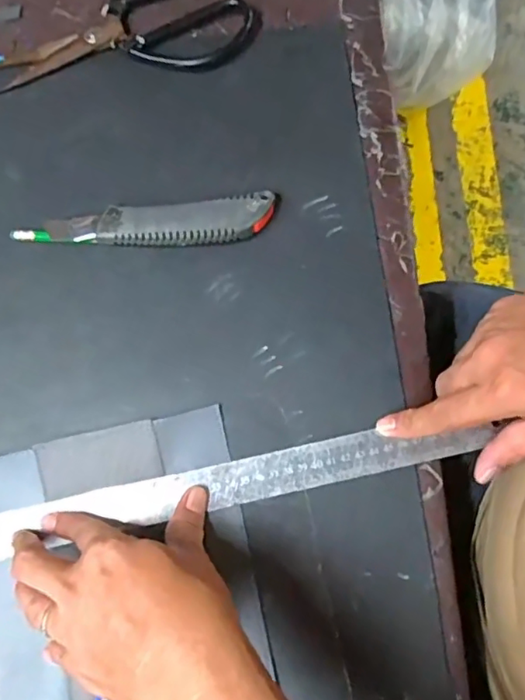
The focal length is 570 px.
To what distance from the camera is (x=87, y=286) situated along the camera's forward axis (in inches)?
16.58

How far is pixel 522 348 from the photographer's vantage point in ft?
1.052

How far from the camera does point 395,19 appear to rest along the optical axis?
3.693 feet

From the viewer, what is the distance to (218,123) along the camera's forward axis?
1.450 ft

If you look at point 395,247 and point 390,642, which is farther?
point 395,247

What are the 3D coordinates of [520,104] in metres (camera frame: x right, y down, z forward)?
(0.605, -0.575, 1.285)

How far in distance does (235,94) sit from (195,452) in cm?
28.2

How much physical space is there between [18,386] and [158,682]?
22.7cm

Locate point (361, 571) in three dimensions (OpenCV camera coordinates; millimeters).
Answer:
(65, 144, 375)

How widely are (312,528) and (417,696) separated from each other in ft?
0.383

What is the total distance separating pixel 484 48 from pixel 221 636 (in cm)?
123.0

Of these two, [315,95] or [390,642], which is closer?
[390,642]

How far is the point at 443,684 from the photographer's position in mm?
362

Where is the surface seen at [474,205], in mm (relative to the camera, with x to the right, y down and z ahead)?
(474, -324, 1243)

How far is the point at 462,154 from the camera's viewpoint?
4.155 feet

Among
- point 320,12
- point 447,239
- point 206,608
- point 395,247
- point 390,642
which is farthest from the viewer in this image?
point 447,239

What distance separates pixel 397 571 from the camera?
37.2 centimetres

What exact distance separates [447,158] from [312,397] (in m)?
1.059

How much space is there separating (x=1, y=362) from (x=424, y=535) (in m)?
0.318

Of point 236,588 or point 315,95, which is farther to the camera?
point 315,95

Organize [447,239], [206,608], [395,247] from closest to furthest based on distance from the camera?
[206,608], [395,247], [447,239]

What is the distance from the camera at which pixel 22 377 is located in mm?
411

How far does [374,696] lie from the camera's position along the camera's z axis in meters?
0.359
